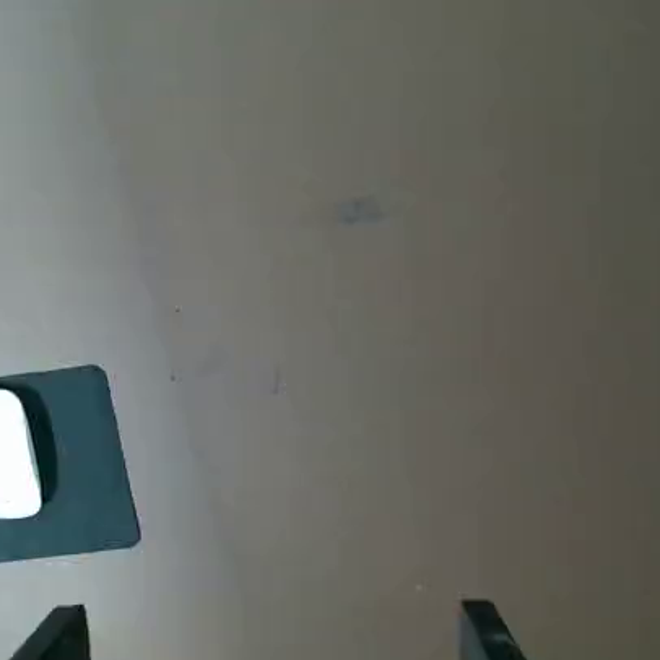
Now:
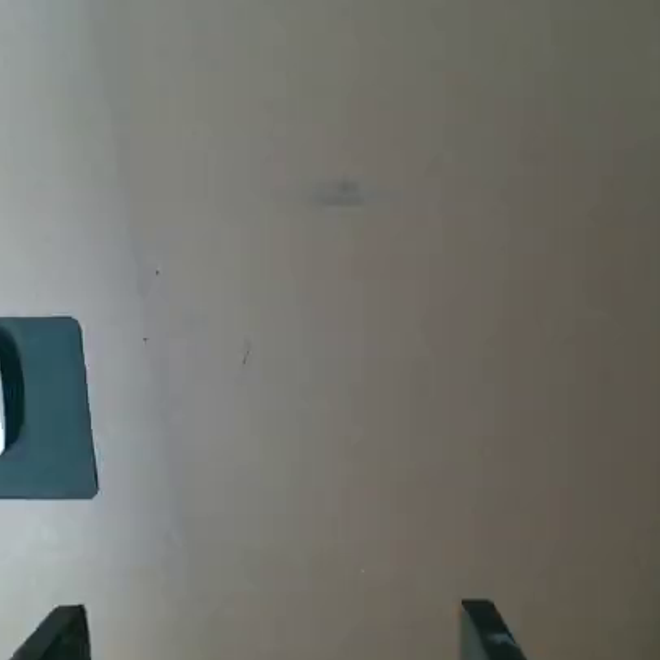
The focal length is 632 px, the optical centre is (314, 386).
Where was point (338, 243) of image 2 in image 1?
[360, 259]
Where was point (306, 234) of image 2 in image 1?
[326, 255]
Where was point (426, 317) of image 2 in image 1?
[456, 324]
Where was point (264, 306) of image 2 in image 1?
[290, 332]
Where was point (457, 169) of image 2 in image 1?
[472, 172]
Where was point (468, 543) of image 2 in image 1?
[523, 547]
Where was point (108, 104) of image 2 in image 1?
[111, 147]
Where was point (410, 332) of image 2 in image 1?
[441, 341]
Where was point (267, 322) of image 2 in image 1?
[295, 348]
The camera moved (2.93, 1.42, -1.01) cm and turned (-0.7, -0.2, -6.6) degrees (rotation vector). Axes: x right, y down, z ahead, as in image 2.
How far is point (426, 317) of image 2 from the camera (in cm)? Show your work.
In image 1: (456, 324)
Lens distortion: small
With the camera's turn undone = (456, 324) rotated by (0.7, 0.2, 6.6) degrees = (465, 333)
Shift in x = 465 - 426 = 39 px
Pixels from centre = 465 - 314 = 151 px
Depth = (focal length * move right - pixels from centre * move ahead) / shift = (632 * 2.93 - 151 * (-1.01)) / 39 = (1851.76 - (-152.51)) / 39 = 2004.27 / 39 = 51.4 cm
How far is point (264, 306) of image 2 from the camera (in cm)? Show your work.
In image 1: (290, 332)
Lens distortion: small
With the camera's turn undone = (290, 332) rotated by (0.7, 0.2, 6.6) degrees = (299, 322)
Shift in x = 299 - 264 = 35 px
Pixels from centre = 299 - 314 = -15 px
Depth = (focal length * move right - pixels from centre * move ahead) / shift = (632 * 2.93 - (-15) * (-1.01)) / 35 = (1851.76 - 15.15) / 35 = 1836.61 / 35 = 52.5 cm
